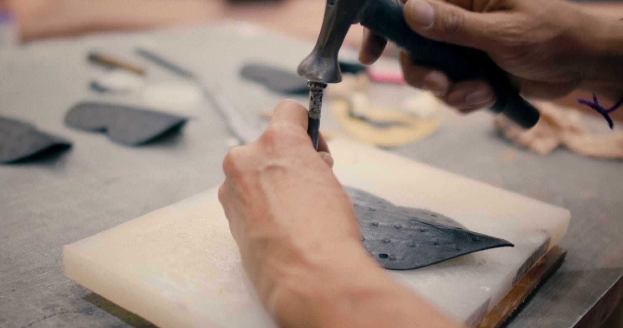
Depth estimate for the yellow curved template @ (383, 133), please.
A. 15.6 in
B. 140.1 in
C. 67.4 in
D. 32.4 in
D
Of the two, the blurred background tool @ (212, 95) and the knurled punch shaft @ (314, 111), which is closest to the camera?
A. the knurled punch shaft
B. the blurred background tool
A
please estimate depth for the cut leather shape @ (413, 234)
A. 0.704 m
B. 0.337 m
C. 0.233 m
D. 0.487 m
D
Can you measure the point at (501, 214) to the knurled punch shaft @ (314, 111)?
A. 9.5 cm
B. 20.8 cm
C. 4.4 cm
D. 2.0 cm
B
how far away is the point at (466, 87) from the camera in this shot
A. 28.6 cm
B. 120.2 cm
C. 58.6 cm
C
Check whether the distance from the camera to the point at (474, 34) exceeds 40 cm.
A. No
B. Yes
B
